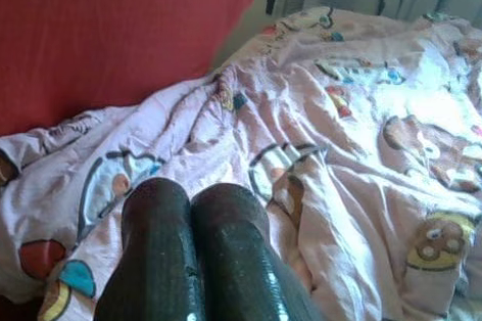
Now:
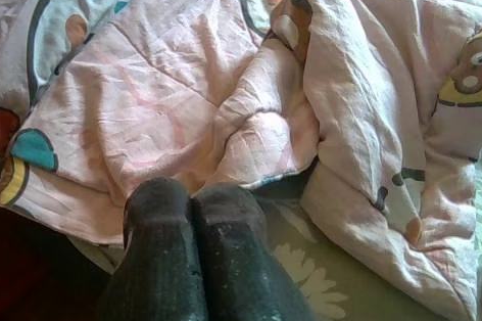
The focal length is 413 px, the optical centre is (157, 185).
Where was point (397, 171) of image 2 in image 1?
[378, 319]
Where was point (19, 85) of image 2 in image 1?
[71, 223]
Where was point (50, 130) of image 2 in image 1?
[92, 262]
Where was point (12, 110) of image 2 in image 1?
[61, 243]
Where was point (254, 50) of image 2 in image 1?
hidden
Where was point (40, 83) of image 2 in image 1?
[87, 223]
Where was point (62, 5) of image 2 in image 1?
[111, 166]
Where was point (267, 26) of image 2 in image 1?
[269, 193]
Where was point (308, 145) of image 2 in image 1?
hidden
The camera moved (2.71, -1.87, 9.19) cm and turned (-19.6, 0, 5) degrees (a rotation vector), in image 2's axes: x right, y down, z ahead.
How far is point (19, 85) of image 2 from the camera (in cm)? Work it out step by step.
Match in image 1: (71, 223)
Lens distortion: small
Corrected for the turn = (71, 223) rotated by (19.6, 0, -5) degrees = (66, 87)
Parallax in x = 66 − 19 = 47 px
Pixels from centre = 66 − 157 = -91 px
Depth = (focal length × move right − pixels from centre × move ahead) / parallax = (413 × 2.71 − (-91) × 9.19) / 47 = (1119.23 − (-836.29)) / 47 = 1955.52 / 47 = 41.6 cm
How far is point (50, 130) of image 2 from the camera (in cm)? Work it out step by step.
Match in image 1: (92, 262)
Lens distortion: small
Corrected for the turn = (92, 262) rotated by (19.6, 0, -5) degrees = (93, 125)
Parallax in x = 93 − 50 = 43 px
Pixels from centre = 93 − 157 = -64 px
Depth = (focal length × move right − pixels from centre × move ahead) / parallax = (413 × 2.71 − (-64) × 9.19) / 43 = (1119.23 − (-588.16)) / 43 = 1707.39 / 43 = 39.7 cm
